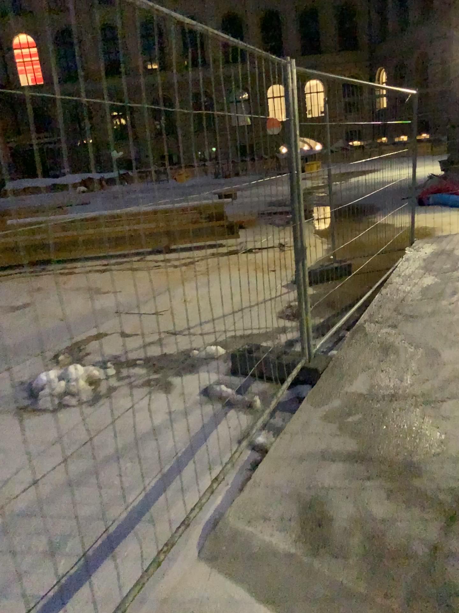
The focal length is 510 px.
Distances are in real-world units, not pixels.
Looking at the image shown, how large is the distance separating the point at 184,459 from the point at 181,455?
0.08 ft

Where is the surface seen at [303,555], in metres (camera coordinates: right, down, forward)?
(0.28, 0.94, 1.88)

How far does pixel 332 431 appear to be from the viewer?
8.61 feet

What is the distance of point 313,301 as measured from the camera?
134 inches

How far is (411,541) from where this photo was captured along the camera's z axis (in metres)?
1.87

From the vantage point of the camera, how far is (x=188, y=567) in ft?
6.28

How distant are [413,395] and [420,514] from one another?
95cm

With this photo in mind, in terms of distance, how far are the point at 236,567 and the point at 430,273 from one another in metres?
3.65

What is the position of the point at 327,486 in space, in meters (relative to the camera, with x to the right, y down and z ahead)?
(0.43, 0.81, 2.23)

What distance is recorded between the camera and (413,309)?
4.05 metres

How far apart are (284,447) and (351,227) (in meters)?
2.13

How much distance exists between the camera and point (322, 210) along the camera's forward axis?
336cm

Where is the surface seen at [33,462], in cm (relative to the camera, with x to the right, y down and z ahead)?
(-102, 85, 266)

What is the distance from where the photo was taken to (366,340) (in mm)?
3684

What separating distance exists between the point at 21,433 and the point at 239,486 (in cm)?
98

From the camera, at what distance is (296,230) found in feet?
7.63

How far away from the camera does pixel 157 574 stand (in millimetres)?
1835
